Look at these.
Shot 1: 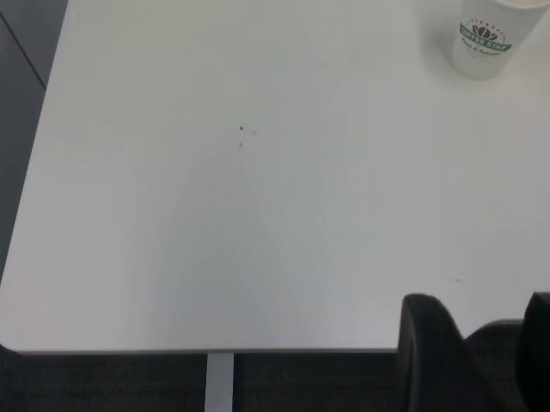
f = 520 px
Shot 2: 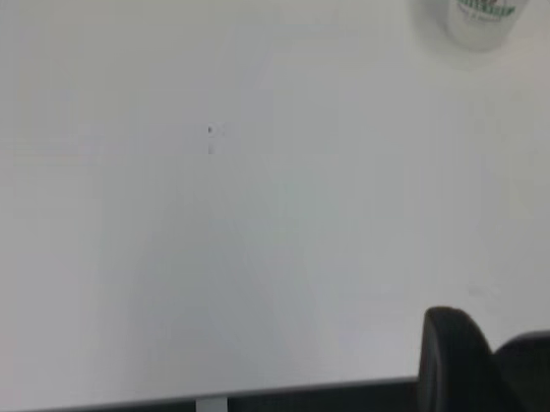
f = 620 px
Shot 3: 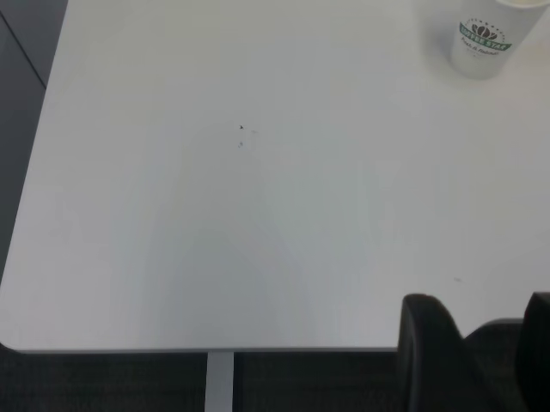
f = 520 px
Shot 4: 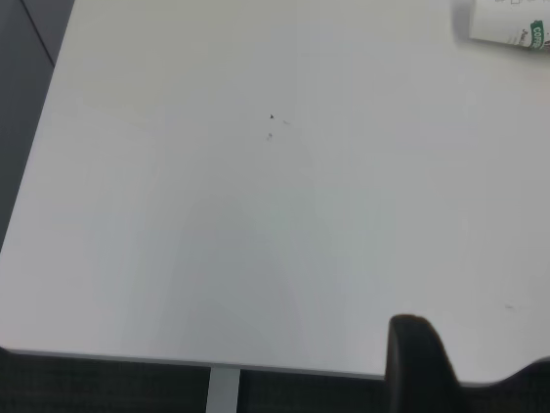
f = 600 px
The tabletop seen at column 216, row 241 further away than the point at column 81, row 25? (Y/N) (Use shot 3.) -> N
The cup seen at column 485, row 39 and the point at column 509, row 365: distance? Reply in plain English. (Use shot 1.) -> 0.945m or so.
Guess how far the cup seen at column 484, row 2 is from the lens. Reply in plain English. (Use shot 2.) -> Depth: 0.560m.
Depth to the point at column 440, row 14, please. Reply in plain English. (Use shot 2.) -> Estimated at 0.630m.
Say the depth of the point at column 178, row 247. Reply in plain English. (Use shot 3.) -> Roughly 0.512m.
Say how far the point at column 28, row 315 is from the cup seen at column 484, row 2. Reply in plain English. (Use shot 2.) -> Around 0.473m.
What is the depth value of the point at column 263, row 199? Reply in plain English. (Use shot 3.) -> Roughly 0.534m.
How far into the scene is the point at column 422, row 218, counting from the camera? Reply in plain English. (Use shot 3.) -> Roughly 0.525m from the viewpoint.
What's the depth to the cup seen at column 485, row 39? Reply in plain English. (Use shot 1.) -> 0.553m from the camera.
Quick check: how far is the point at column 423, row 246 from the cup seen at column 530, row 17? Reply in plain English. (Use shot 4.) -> That's roughly 0.238m.
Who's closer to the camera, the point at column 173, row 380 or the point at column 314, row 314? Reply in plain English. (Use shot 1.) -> The point at column 314, row 314, by the look of it.
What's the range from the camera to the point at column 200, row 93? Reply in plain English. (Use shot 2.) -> It's 0.597m away.
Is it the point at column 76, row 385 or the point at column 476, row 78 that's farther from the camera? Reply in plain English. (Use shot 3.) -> I'd go with the point at column 76, row 385.
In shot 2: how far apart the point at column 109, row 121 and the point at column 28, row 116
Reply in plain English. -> About 0.077m, straight-line.
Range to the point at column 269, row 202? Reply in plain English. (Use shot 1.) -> I'd say 0.533m.
